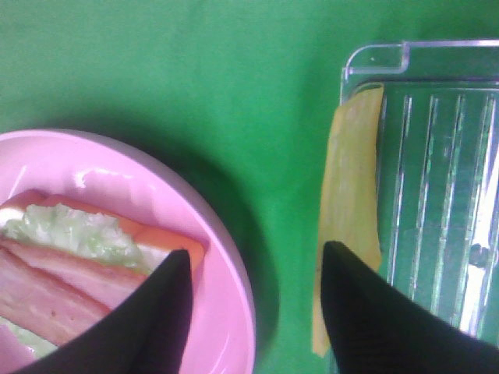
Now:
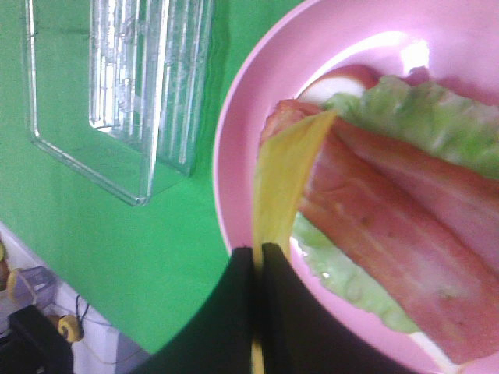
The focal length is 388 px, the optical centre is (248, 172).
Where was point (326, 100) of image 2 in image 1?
[3, 226]
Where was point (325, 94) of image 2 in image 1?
[1, 222]
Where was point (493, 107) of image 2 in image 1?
[99, 214]
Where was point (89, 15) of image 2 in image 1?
out of view
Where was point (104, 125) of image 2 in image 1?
out of view
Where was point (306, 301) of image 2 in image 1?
on the gripper
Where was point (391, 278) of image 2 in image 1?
hidden
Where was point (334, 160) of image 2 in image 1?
[17, 274]
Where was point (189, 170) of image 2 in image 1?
out of view
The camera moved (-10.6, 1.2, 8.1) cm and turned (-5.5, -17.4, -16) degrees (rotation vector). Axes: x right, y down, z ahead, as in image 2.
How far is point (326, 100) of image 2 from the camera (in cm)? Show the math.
Match in image 1: (3, 226)
Lens distortion: small
Corrected for the turn = (3, 226) rotated by (5.5, 17.4, 16) degrees = (144, 139)
Parallax in x = 144 − 326 = -182 px
Pixels from centre = 144 − 248 = -104 px
Depth = (focal length × move right − pixels from centre × move ahead) ÷ parallax = (388 × (-10.6) − (-104) × 8.1) ÷ (-182) = (-4112.8 − (-842.4)) ÷ (-182) = -3270.4 ÷ (-182) = 18.0 cm
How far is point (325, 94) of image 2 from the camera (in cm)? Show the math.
Match in image 1: (1, 222)
Lens distortion: small
Corrected for the turn = (1, 222) rotated by (5.5, 17.4, 16) degrees = (144, 135)
Parallax in x = 144 − 325 = -181 px
Pixels from centre = 144 − 248 = -104 px
Depth = (focal length × move right − pixels from centre × move ahead) ÷ parallax = (388 × (-10.6) − (-104) × 8.1) ÷ (-181) = (-4112.8 − (-842.4)) ÷ (-181) = -3270.4 ÷ (-181) = 18.1 cm
